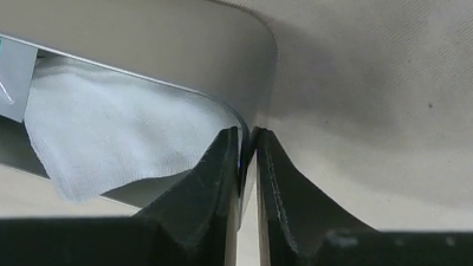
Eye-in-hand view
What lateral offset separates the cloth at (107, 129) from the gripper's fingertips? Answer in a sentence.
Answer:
The TCP must translate sideways to align with the cloth at (107, 129), by 4.5 centimeters left.
